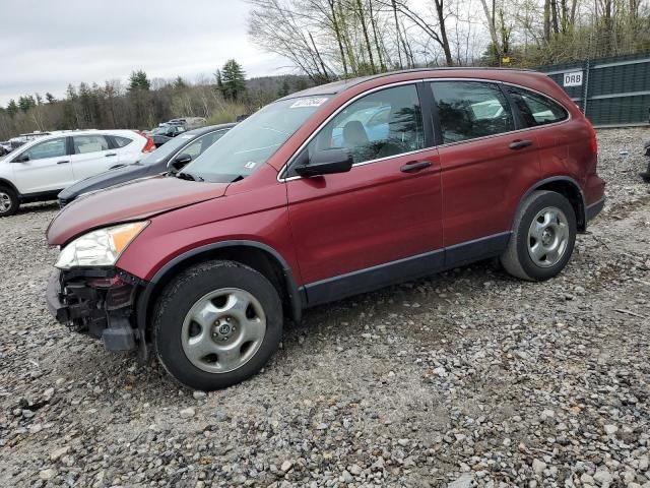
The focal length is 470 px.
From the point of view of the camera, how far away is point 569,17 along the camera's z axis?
18.7m

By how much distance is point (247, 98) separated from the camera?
49.4 m

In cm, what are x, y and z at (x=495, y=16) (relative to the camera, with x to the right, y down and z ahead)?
(690, -921, 1894)

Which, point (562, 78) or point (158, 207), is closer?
point (158, 207)

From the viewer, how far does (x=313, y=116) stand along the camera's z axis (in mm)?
3162

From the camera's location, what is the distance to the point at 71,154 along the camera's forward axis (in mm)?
10617

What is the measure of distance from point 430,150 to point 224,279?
1.75m

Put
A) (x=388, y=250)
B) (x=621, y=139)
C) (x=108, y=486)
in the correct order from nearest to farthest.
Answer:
(x=108, y=486), (x=388, y=250), (x=621, y=139)

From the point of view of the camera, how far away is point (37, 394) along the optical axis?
307 centimetres

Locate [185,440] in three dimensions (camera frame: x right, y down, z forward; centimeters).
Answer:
(-75, 106, 252)

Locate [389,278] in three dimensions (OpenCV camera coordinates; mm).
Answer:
(465, 246, 3369)

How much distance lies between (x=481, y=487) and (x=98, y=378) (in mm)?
2510

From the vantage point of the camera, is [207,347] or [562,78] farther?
[562,78]

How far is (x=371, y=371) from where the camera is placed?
301 cm

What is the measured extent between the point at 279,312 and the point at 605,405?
1907mm

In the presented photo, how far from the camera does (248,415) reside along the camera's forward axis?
2680mm

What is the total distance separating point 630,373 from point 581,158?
2.11 metres

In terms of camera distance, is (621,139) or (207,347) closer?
(207,347)

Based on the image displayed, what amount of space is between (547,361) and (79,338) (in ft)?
11.5

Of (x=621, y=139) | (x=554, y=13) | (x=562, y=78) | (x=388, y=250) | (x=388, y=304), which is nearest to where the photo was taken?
(x=388, y=250)

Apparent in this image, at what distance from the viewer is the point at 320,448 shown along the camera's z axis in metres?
2.39

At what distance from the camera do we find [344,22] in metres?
18.8

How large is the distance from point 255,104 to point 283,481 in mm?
38785
